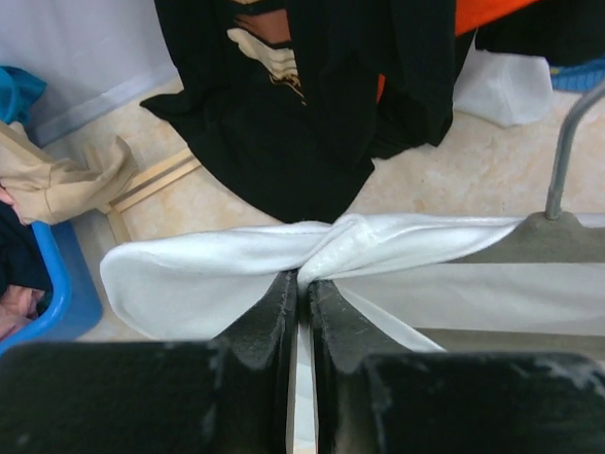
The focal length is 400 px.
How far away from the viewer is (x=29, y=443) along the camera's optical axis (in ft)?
0.098

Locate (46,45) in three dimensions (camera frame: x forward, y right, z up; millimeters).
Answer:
(605, -392, 277)

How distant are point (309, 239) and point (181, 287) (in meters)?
0.057

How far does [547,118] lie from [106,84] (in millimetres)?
716

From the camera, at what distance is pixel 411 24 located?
276 mm

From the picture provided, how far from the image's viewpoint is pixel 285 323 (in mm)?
92

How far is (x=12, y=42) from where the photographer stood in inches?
22.79

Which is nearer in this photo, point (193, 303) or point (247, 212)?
point (193, 303)

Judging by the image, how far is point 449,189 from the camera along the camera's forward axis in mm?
546

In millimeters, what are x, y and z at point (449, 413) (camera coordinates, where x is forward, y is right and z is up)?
(31, 11, -14)

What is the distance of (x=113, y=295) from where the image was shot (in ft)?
0.537

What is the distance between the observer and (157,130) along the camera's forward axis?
66.5 cm

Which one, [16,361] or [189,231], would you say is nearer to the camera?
[16,361]

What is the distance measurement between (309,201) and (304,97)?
154 mm

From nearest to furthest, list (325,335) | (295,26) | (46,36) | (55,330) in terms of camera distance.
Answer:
1. (325,335)
2. (295,26)
3. (55,330)
4. (46,36)

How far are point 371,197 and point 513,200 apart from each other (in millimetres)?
186

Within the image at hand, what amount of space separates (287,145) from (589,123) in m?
0.420

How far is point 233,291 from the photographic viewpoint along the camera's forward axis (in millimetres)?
145

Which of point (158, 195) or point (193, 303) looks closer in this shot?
point (193, 303)

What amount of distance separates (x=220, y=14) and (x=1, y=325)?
46.0 centimetres

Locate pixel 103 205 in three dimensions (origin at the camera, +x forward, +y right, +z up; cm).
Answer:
(57.0, -28.4, 3.1)

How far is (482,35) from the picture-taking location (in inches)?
16.57

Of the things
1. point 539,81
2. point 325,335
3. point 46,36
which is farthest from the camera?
point 46,36
